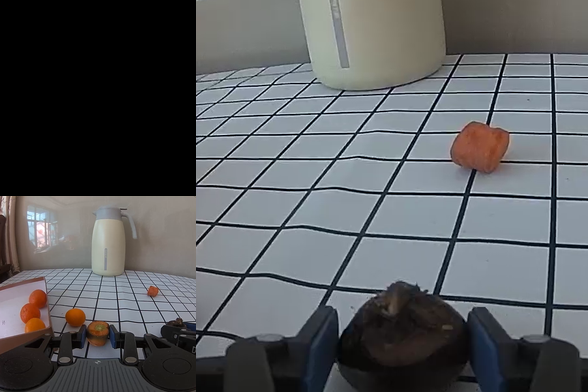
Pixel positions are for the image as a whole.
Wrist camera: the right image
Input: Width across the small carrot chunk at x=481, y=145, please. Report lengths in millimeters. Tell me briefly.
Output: The small carrot chunk at x=481, y=145 has a width of 30 millimeters.
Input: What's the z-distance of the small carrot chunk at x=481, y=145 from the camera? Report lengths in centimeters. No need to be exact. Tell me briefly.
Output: Along the camera's viewing axis, the small carrot chunk at x=481, y=145 is 27 centimeters out.
